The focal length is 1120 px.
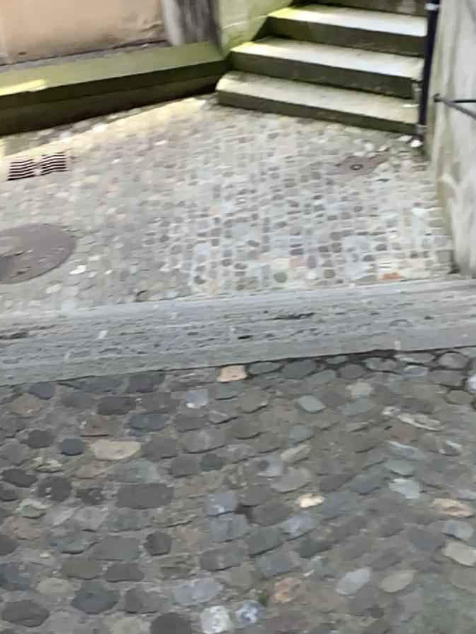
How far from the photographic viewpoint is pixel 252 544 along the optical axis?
8.94 feet

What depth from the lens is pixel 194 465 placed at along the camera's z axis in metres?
3.01

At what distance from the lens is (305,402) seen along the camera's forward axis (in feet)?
10.5

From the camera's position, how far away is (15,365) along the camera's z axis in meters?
3.45

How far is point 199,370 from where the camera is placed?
11.1 feet

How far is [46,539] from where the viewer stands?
9.21 ft

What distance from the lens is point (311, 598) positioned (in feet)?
8.43

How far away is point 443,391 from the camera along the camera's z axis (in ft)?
10.4
